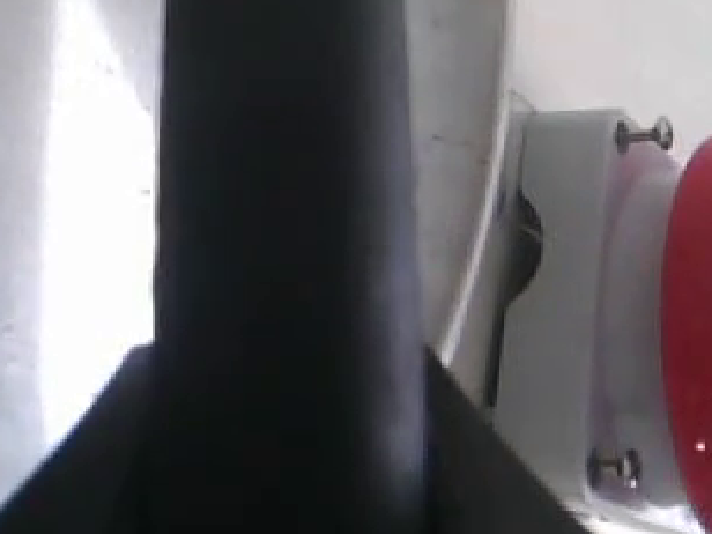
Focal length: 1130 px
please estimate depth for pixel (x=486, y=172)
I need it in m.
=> Approximately 0.211 m.
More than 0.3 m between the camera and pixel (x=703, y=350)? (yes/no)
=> No.
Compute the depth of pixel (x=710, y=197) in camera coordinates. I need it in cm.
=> Approximately 23.8 cm.
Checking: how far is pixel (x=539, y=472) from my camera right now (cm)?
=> Approximately 23.7 cm.
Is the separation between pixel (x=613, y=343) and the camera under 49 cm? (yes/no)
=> Yes.
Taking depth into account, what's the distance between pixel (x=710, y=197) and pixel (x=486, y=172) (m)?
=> Approximately 0.055 m.
